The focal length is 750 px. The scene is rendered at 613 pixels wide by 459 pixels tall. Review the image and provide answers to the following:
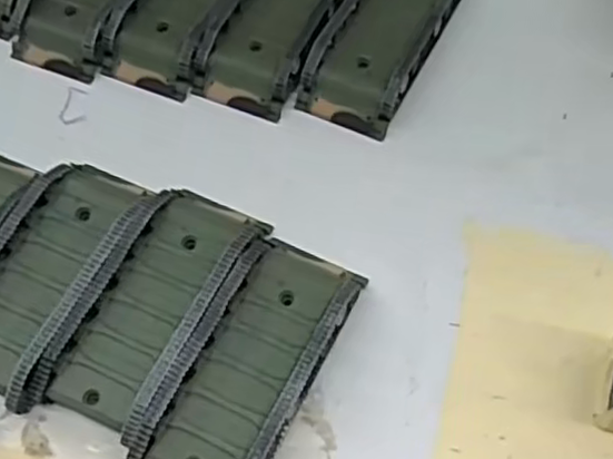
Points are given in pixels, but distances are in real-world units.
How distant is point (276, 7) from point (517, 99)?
118 mm

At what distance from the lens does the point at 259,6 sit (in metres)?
0.35

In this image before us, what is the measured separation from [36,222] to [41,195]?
0.036 ft

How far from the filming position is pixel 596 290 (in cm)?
28.3

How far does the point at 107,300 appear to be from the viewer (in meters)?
0.28

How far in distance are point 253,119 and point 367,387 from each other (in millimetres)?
131

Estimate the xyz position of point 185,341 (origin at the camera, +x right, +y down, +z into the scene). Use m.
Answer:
(-0.042, 0.039, 0.265)

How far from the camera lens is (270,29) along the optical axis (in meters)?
0.34

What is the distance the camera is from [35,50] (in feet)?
1.16

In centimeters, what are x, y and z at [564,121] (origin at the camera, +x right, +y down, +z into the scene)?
(11.3, -4.7, 32.4)

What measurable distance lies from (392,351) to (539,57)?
15.7cm

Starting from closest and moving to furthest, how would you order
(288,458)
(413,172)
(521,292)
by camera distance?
(288,458) → (521,292) → (413,172)

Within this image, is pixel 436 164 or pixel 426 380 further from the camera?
pixel 436 164

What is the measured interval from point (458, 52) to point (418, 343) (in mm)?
144

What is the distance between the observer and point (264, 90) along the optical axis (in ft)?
1.08

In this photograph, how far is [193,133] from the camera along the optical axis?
332 millimetres

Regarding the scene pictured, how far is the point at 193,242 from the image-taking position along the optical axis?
0.29 m

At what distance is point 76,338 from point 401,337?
0.387ft

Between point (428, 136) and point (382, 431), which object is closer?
point (382, 431)

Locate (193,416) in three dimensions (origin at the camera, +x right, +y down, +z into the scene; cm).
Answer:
(-3.9, 6.4, 26.0)

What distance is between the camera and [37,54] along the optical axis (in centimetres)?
35.4

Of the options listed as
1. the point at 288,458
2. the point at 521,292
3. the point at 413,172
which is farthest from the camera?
the point at 413,172

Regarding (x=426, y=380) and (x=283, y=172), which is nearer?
(x=426, y=380)
